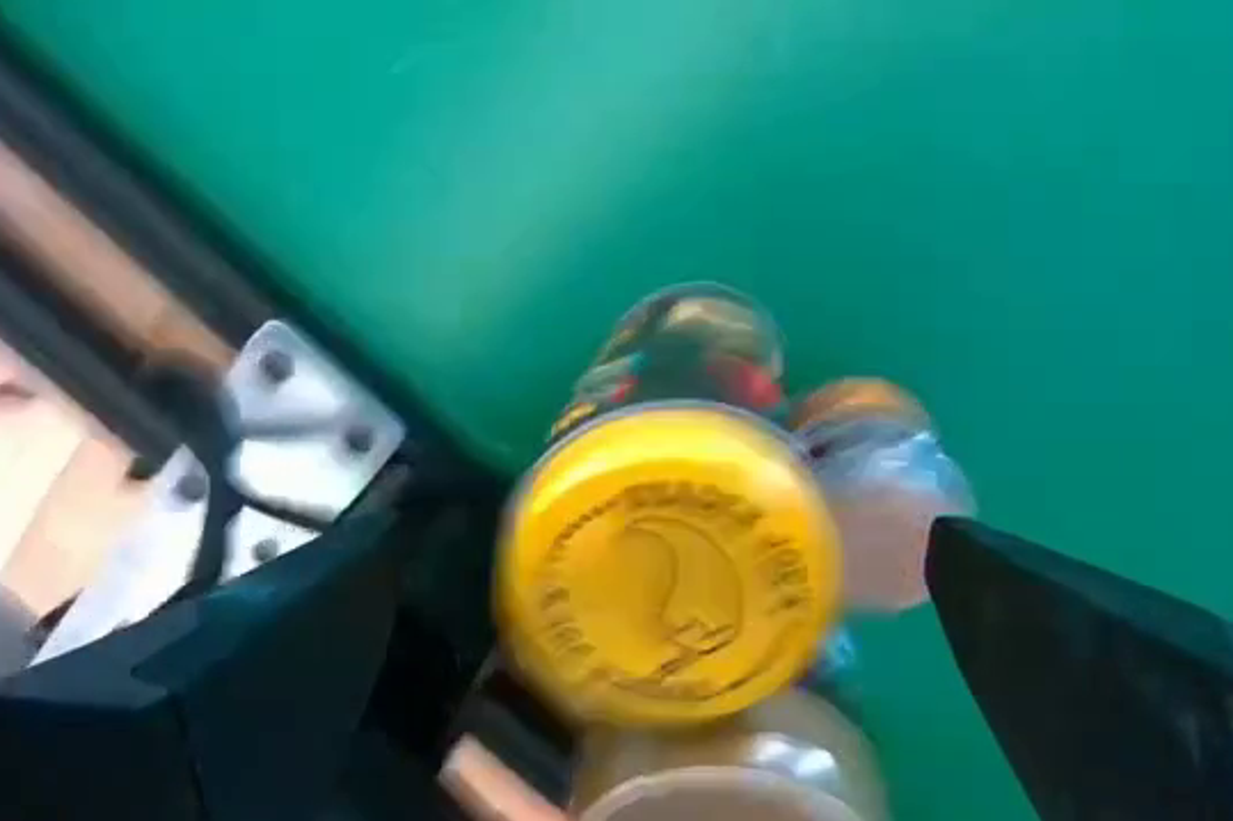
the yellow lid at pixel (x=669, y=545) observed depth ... 11 centimeters
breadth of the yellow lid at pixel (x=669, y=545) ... 5 centimeters
